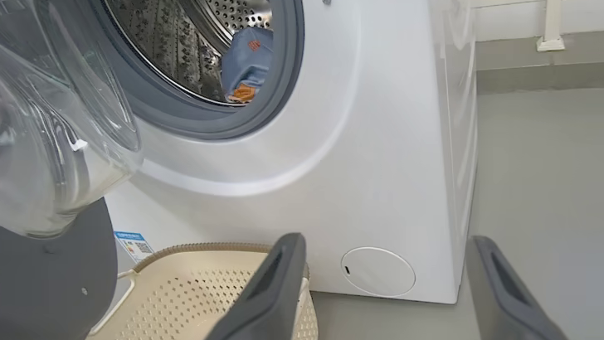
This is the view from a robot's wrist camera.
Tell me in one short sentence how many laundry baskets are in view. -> There is one laundry basket in view.
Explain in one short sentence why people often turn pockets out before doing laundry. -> They check for things like tissues or coins that could make a mess or cause damage in the wash.
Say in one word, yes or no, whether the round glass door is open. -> Yes
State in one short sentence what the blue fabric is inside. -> The blue fabric is inside the metal drum of the washing machine.
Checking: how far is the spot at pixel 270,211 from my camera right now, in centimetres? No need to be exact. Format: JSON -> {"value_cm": 55}
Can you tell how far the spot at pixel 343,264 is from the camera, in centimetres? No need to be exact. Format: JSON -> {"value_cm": 55}
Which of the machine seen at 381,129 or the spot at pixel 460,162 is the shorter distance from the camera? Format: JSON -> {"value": "machine seen at 381,129"}
